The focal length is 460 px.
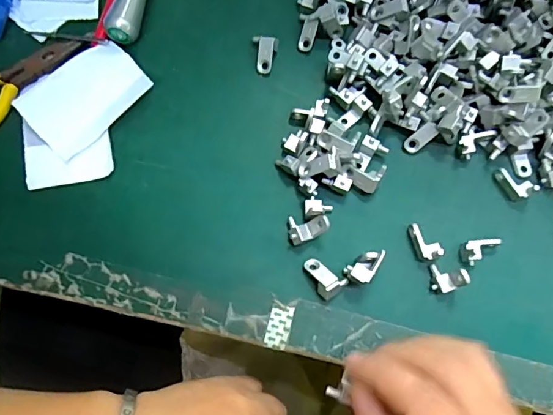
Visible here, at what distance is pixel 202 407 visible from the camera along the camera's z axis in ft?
0.818

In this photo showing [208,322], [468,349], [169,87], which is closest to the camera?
[468,349]

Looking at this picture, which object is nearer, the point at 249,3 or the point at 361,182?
the point at 361,182

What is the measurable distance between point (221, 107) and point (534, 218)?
0.205m

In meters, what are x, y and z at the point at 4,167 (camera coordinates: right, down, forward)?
(-0.169, -0.025, 0.279)

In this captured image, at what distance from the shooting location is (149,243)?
0.885 ft

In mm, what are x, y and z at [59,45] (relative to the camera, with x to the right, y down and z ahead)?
(-144, -107, 299)

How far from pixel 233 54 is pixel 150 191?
0.107 m

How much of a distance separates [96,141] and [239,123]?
0.090 meters

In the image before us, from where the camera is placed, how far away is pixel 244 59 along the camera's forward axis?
0.995 ft

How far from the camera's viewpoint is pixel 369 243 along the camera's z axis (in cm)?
27.8

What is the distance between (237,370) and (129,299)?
15.0 centimetres

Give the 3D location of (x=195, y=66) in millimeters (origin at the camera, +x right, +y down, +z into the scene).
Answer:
(-53, -92, 299)

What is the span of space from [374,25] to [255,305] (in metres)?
0.195

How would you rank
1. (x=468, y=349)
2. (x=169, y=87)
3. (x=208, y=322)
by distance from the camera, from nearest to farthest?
(x=468, y=349) → (x=208, y=322) → (x=169, y=87)

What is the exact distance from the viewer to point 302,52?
30.8cm

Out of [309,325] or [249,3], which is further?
[249,3]

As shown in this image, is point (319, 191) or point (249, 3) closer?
point (319, 191)

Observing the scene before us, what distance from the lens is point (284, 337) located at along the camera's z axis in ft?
0.855

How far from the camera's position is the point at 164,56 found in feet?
0.981

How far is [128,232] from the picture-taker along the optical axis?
0.270 m

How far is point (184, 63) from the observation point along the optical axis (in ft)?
0.980

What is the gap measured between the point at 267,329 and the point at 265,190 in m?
0.083
